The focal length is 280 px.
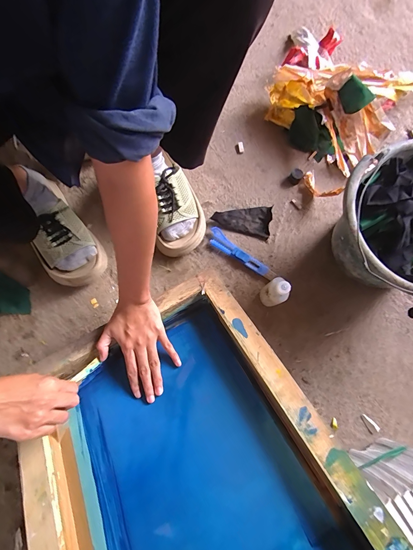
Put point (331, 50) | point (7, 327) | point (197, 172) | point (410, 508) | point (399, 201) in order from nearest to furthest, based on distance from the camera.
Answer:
point (410, 508) → point (399, 201) → point (7, 327) → point (197, 172) → point (331, 50)

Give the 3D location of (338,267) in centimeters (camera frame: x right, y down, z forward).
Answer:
(25.4, -1.5, 54.6)

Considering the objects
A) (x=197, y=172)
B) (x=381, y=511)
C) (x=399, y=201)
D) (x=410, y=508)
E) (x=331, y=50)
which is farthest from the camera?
(x=331, y=50)

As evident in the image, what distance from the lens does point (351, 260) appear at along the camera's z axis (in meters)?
0.467

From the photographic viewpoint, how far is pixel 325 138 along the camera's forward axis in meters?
0.597

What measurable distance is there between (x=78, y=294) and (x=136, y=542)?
373mm

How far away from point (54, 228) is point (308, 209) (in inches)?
18.67

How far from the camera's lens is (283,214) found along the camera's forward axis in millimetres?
570

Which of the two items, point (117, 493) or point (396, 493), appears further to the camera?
point (117, 493)

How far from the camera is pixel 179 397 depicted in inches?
17.00

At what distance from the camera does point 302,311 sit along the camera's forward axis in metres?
0.523

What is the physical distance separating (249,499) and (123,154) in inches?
16.34

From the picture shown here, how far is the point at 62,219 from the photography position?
1.580ft

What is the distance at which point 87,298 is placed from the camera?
20.64 inches

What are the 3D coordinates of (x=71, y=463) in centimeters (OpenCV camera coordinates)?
(-19.2, 26.8, 40.3)

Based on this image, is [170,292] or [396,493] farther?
[170,292]

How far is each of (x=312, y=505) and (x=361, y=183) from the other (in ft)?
1.418

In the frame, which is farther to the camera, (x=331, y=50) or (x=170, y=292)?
(x=331, y=50)

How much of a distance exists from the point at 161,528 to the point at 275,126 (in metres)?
0.721

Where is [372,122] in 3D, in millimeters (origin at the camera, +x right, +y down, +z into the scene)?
(343, -316, 584)

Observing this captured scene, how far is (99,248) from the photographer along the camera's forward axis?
523 millimetres

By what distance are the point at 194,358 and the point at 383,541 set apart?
29.4 cm

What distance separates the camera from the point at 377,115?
580 millimetres
